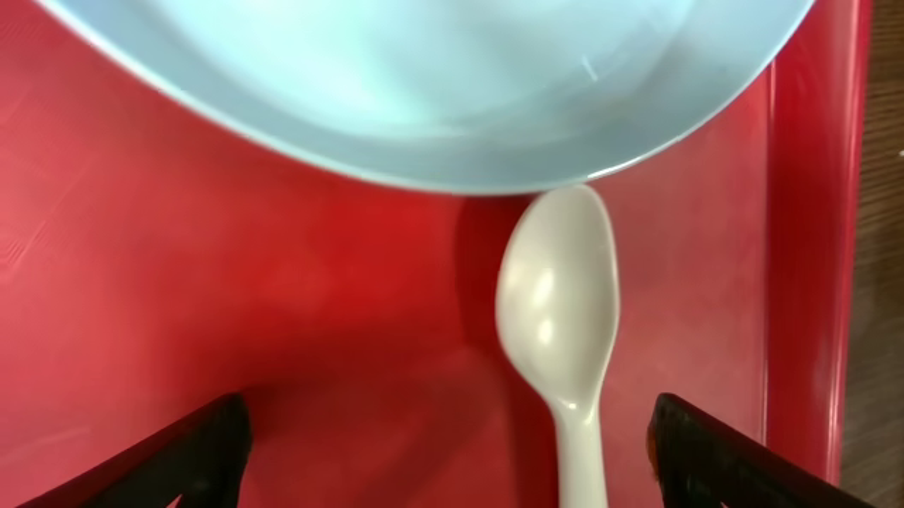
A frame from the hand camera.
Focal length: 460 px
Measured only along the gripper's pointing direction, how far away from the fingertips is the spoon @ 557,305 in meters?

0.021

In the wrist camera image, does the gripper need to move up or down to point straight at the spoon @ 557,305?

up

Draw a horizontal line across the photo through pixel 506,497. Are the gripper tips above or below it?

above

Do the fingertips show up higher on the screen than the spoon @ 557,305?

no

